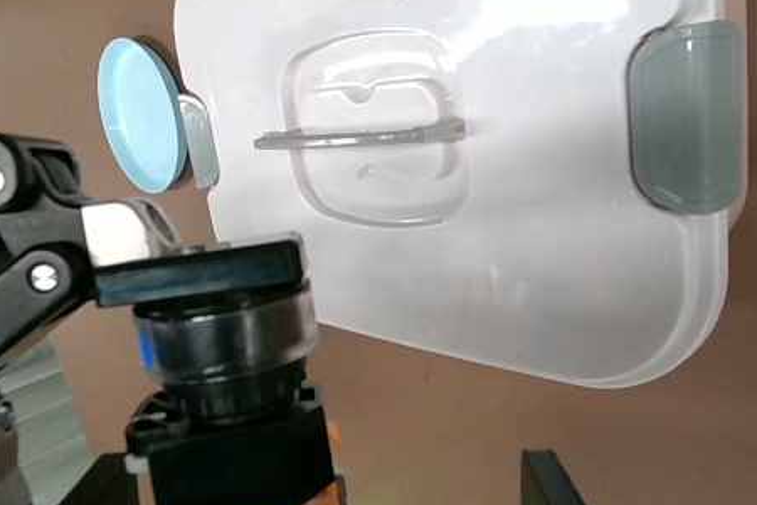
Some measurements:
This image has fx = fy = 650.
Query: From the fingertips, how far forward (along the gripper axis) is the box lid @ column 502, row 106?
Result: 12.3 centimetres.
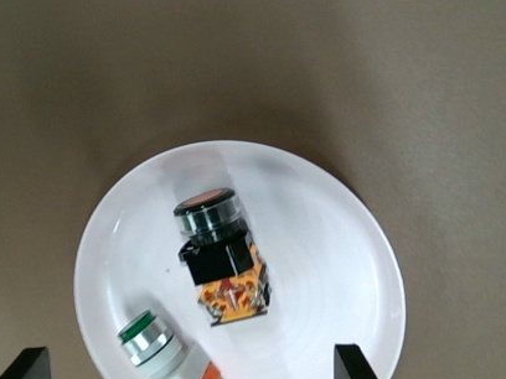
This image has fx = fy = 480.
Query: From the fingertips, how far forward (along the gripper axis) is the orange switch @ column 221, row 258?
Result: 8.5 centimetres.
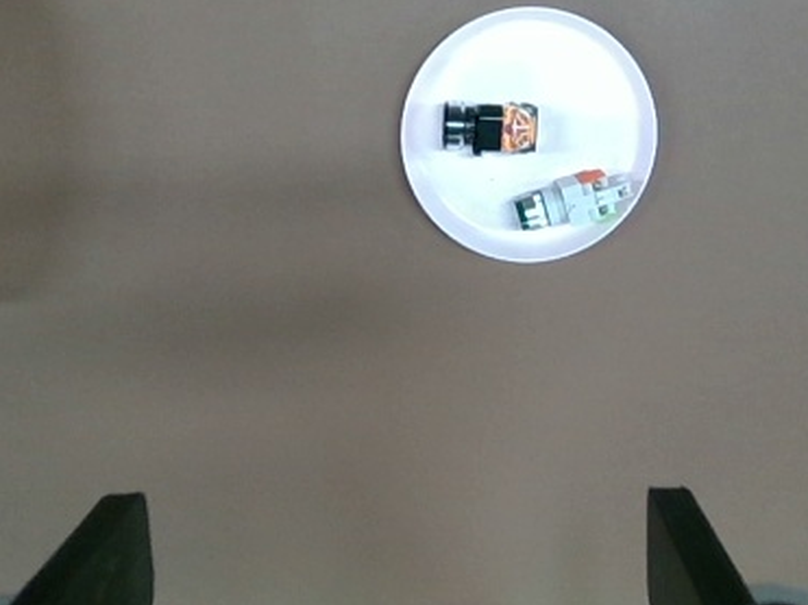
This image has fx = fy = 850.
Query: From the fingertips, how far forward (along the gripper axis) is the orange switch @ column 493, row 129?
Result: 44.1 centimetres.
